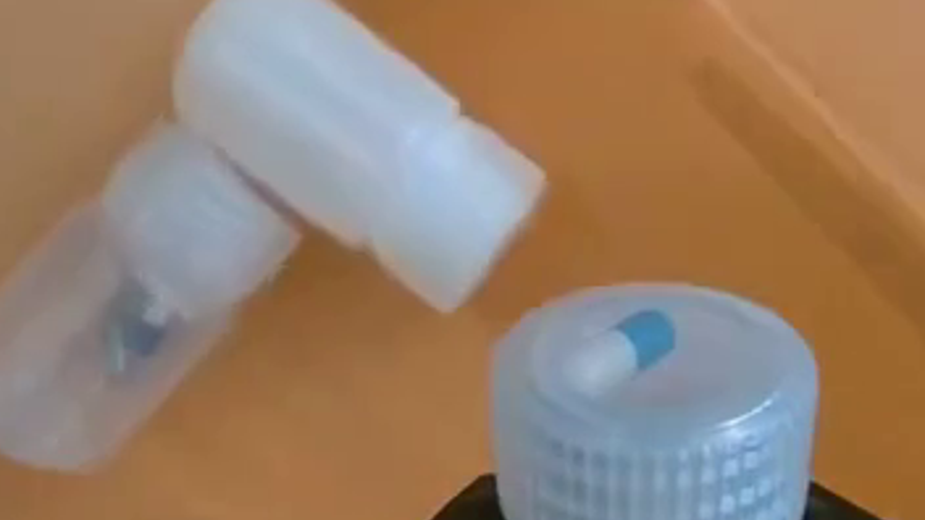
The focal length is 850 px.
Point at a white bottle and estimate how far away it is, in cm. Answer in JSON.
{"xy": [327, 137], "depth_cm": 13.3}
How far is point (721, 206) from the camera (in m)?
0.164
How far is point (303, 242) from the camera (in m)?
0.166
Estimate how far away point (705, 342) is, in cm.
8.3
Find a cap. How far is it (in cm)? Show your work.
Position in the image: (653, 374)
Opposite edges: (495, 438), (810, 438)
Apparent size = 810 - 495 = 315 px
Actual size ≈ 2.9 cm
Distance = focal length · actual size / apparent size = 850 · 2.9 / 315 = 7.8 cm
